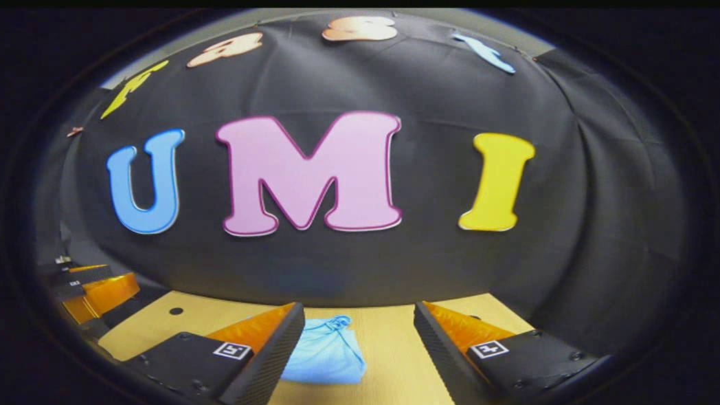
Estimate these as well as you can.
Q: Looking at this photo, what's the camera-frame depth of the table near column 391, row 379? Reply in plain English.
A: The table near column 391, row 379 appears at a camera distance of 24.0 cm.
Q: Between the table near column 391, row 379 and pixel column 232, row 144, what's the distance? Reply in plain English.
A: distance from the table near column 391, row 379 to pixel column 232, row 144 is roughly 60.3 cm
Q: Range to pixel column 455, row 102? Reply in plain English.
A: Measured from the camera, pixel column 455, row 102 is 33.7 cm away.
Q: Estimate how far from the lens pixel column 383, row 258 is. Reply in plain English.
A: Pixel column 383, row 258 appears at a camera distance of 43.5 cm.
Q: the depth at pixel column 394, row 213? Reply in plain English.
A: The camera sees pixel column 394, row 213 at a depth of 40.2 cm.
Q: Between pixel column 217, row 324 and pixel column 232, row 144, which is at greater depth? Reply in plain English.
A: Between pixel column 217, row 324 and pixel column 232, row 144, the more distant from the lens is pixel column 217, row 324.
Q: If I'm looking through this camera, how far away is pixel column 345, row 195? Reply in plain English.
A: In camera coordinates, pixel column 345, row 195 has a depth of 38.4 cm.
